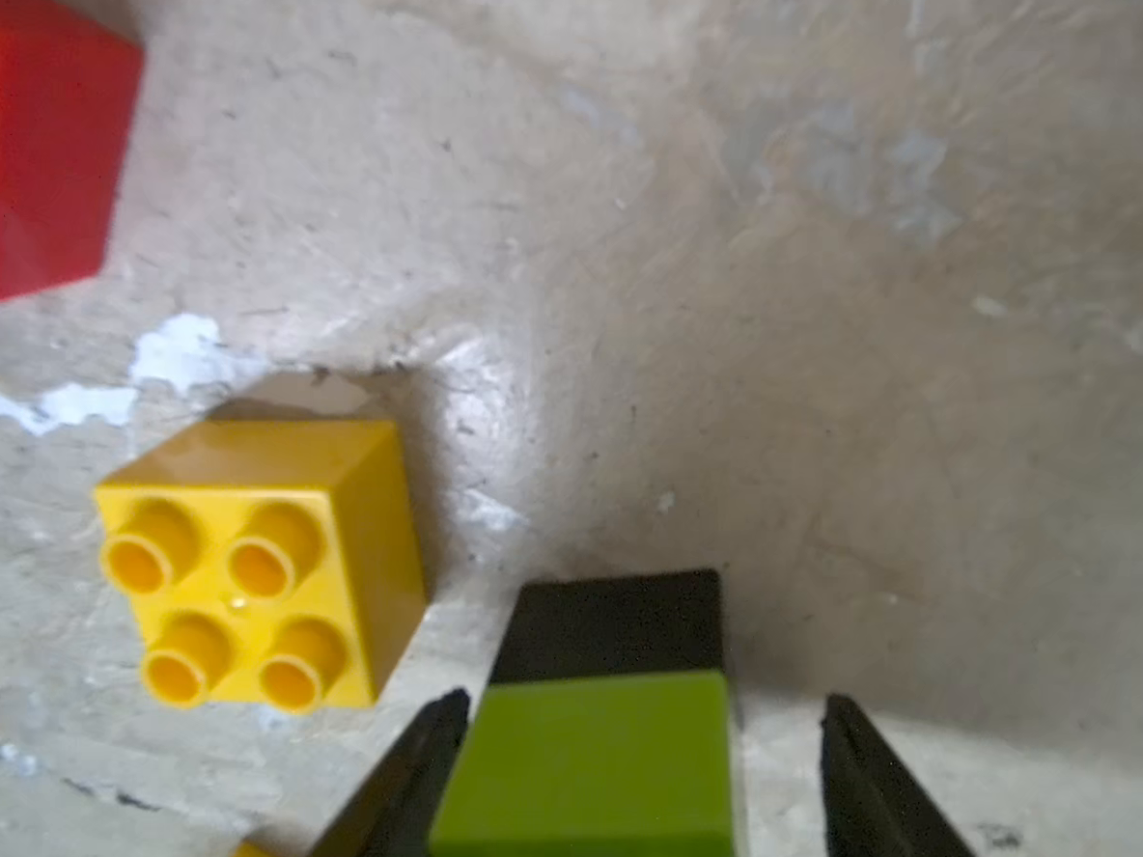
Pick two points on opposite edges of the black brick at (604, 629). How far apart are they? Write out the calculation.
True size ≈ 3.1 cm
Opposite edges: (502, 640), (722, 617)
Size in the image = √((722 - 502)² + (640 - 617)²) = 221 px
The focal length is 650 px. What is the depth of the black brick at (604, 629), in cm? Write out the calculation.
Depth = focal length × true size / size in the image = 650 × 3.1 / 221 = 9.1 cm
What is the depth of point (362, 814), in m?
0.072
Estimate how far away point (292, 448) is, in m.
0.088
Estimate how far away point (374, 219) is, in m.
0.087
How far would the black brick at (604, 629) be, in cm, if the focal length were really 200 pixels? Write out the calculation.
Depth = focal length × true size / size in the image = 200 × 3.1 / 221 = 2.8 cm
